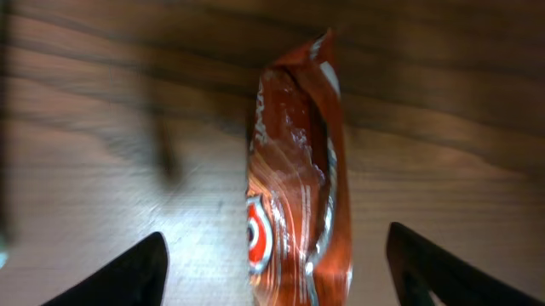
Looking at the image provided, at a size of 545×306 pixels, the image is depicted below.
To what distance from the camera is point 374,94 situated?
12.2cm

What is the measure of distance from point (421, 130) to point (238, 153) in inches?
3.42

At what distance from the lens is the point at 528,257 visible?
166mm

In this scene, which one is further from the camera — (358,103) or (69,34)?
(358,103)

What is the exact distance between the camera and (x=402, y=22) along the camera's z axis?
0.116 m

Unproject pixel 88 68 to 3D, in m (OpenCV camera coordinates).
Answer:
(-0.066, -0.031, 0.100)

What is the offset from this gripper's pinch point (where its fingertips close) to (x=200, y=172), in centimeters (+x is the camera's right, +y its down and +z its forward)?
(-2.9, -2.6, 2.3)

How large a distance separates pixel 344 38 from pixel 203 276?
12.5cm

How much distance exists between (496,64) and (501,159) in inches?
1.98

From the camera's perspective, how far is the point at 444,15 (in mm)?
118

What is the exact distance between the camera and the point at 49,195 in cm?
11.0

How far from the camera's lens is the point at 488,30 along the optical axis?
0.123 m

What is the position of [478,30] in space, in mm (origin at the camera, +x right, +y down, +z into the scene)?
(93, -55, 122)

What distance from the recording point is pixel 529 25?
12.6 centimetres

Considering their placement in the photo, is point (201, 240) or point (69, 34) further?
point (201, 240)

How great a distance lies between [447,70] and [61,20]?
0.156 metres

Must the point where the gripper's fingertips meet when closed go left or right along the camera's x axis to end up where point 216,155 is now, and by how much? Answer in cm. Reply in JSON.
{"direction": "left", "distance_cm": 2.2}

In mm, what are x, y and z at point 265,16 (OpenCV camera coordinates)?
(-2, -52, 106)

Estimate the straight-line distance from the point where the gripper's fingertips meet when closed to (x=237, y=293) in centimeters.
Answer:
5.8

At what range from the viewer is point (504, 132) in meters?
0.139

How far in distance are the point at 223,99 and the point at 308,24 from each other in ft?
0.149

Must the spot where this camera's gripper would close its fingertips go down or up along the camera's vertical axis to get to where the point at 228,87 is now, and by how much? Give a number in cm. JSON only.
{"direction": "up", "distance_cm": 6.0}

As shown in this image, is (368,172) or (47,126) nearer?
(47,126)

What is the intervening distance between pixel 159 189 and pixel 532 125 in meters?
0.186

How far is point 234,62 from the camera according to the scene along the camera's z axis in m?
0.109
